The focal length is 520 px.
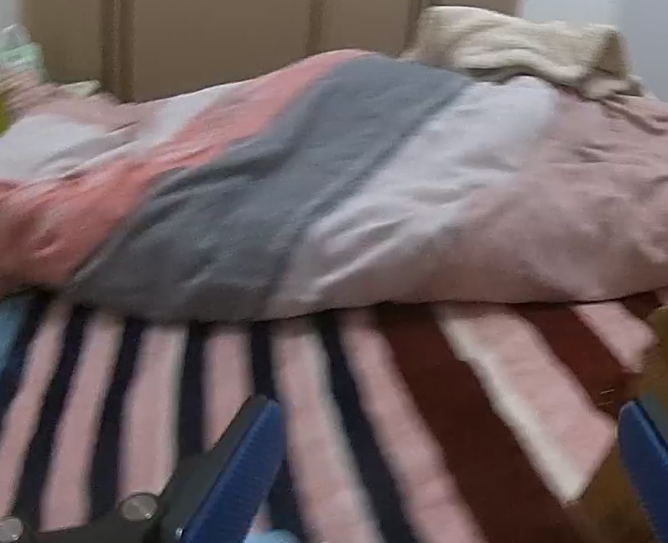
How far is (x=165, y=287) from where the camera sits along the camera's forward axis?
1.652ft

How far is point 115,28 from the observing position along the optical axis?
1.744 m

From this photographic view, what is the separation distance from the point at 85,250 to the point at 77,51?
171.4 cm

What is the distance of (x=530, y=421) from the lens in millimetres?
390

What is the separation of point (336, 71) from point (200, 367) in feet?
1.551

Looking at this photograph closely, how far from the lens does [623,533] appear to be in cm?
25.8

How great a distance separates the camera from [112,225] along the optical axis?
49.5 cm

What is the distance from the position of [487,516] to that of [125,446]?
284 millimetres

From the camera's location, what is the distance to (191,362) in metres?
0.474

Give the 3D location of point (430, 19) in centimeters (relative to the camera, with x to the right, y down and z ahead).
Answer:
(17.3, -50.5, 93.4)

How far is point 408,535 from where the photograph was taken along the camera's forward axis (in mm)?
314

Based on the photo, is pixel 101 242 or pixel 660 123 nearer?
pixel 101 242

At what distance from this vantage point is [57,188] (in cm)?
49.7

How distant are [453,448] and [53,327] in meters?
0.431

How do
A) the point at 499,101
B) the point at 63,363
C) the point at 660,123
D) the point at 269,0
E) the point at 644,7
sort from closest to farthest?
the point at 63,363, the point at 499,101, the point at 660,123, the point at 269,0, the point at 644,7

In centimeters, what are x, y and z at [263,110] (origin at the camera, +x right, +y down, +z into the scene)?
(-10.2, -21.6, 67.7)

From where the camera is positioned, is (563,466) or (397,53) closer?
(563,466)

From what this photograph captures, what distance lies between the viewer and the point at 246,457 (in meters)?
0.103

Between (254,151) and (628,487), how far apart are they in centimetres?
50.6

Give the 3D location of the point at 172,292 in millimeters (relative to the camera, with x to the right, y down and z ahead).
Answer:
(-165, 21, 504)

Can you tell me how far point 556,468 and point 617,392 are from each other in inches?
4.58

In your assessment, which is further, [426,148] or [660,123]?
[660,123]

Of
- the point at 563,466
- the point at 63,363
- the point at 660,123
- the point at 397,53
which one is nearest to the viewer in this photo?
the point at 563,466
